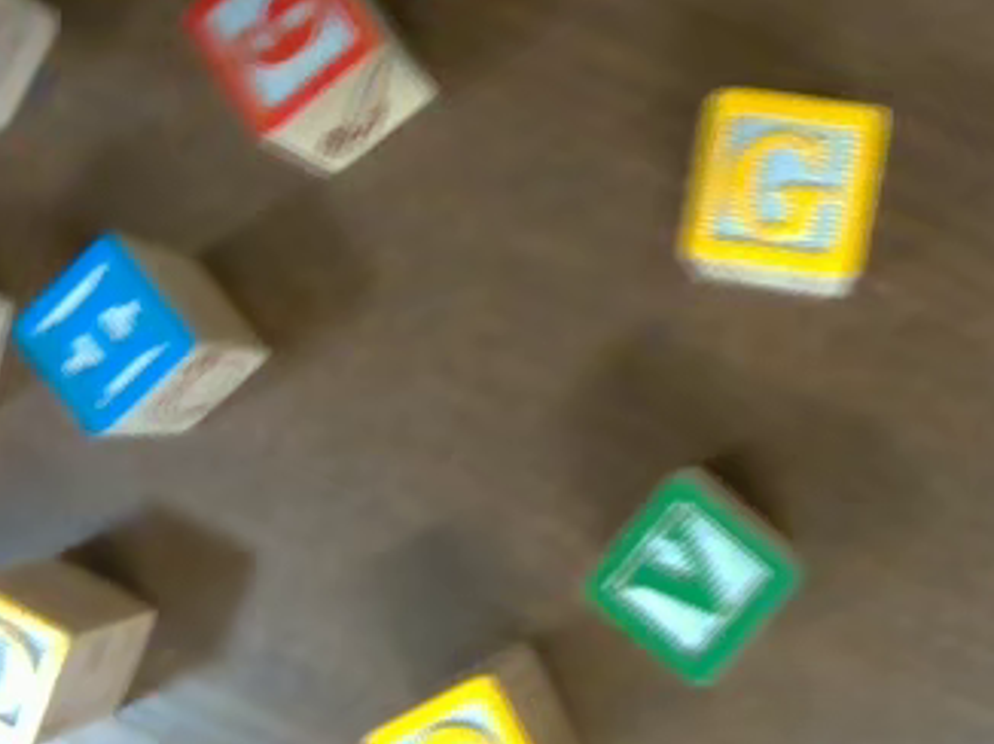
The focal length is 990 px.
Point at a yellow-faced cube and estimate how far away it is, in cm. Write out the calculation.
Position in the image: (785, 178)
Edge pixels: (694, 176), (874, 206)
Size in the image = √((874 - 694)² + (206 - 176)²) = 182 px
Actual size ≈ 3.4 cm
Depth = focal length · actual size / size in the image = 990 · 3.4 / 182 = 18.5 cm
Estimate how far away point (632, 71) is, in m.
0.22
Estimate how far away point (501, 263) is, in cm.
22.1
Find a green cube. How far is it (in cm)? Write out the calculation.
Position in the image: (696, 577)
Edge pixels: (629, 521), (757, 629)
Size in the image = √((757 - 629)² + (629 - 521)²) = 167 px
Actual size ≈ 3.2 cm
Depth = focal length · actual size / size in the image = 990 · 3.2 / 167 = 19.0 cm
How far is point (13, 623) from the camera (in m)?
0.21
